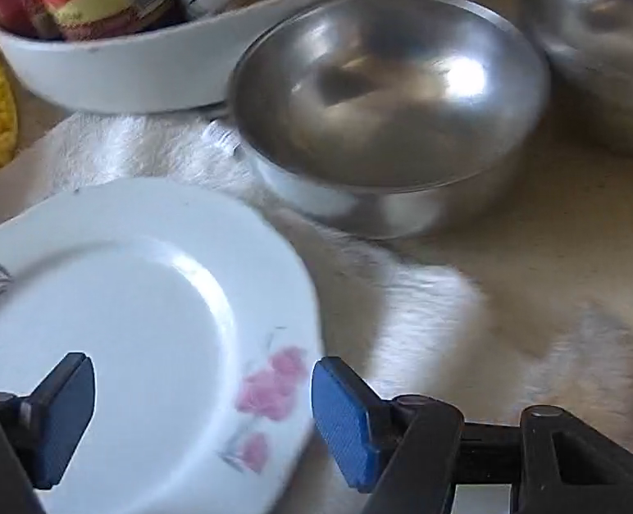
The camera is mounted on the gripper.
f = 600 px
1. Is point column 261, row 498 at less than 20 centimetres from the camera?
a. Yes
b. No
a. Yes
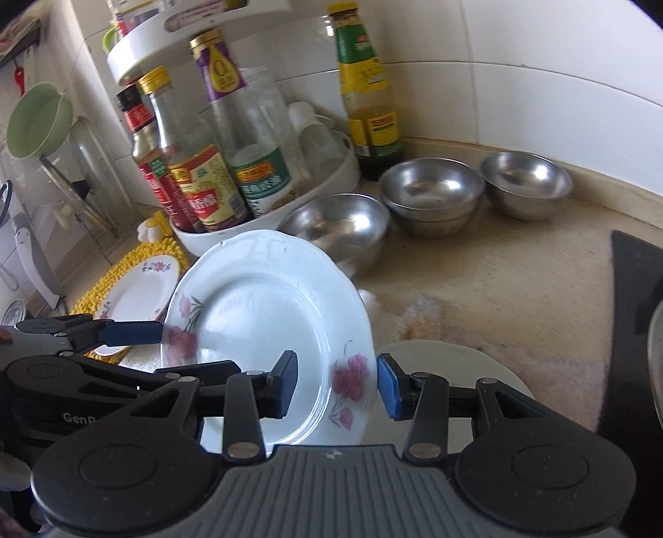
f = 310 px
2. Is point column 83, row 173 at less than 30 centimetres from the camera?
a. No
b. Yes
a. No
